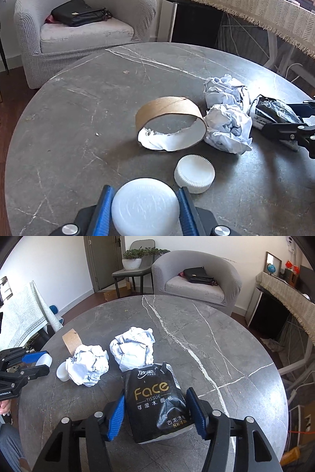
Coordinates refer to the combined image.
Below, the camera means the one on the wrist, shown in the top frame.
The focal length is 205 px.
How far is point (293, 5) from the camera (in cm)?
55.1
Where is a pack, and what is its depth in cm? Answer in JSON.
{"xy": [274, 112], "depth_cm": 19.0}
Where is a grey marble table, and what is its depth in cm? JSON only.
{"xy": [79, 136], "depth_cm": 17.5}
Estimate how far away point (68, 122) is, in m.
0.185
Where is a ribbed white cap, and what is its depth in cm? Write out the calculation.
Position in the image: (195, 173)
Opposite edges: (177, 163), (211, 184)
Size in pixels = sqrt((211 - 177)^2 + (184 - 163)^2) = 40 px
True size: about 3.0 cm
Depth = focal length * true size / size in pixels = 205 * 3.0 / 40 = 15.4 cm
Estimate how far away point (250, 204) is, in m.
0.141
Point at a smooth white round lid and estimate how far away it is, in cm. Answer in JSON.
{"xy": [144, 215], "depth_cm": 10.4}
